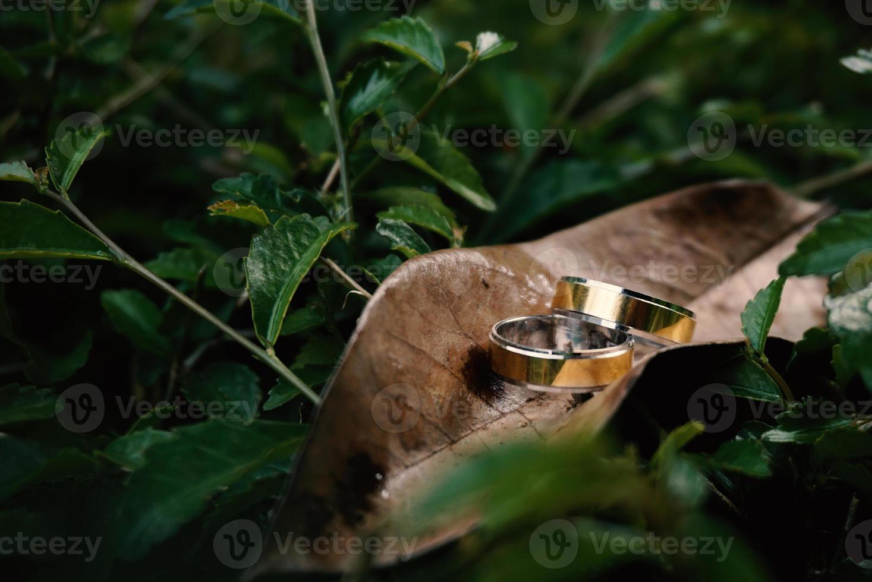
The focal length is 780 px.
<question>Let me know the length of the polished gold band at (625, 310).</question>
<answer>Roughly 2.4 cm</answer>
